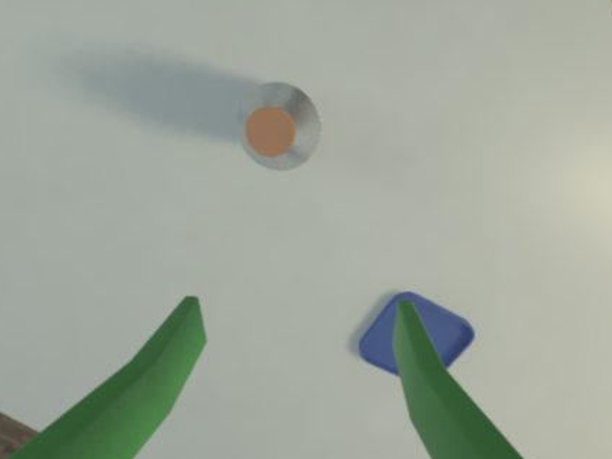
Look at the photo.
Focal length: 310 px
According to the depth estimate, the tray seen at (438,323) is 398 millimetres from the camera.
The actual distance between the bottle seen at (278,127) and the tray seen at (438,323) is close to 337 millimetres.
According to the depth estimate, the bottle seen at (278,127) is 193 millimetres from the camera.
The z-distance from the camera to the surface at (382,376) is 439 millimetres.
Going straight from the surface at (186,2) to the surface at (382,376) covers 493 millimetres.
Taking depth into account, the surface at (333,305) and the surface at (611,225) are 340 millimetres apart.
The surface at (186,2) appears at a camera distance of 292 millimetres.
